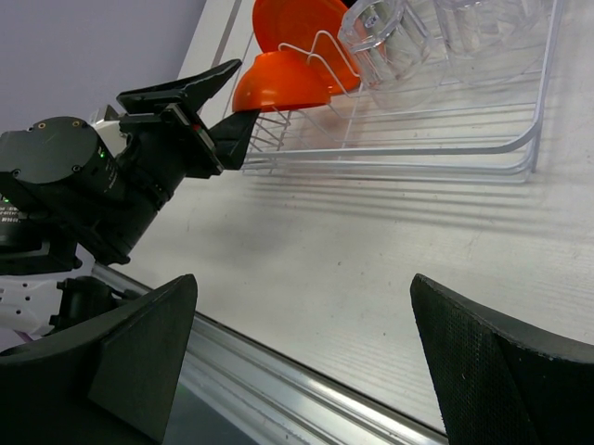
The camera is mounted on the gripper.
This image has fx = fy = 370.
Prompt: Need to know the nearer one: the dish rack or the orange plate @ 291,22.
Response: The dish rack.

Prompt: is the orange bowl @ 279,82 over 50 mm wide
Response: Yes.

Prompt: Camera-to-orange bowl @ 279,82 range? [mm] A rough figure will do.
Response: Approximately 371 mm.

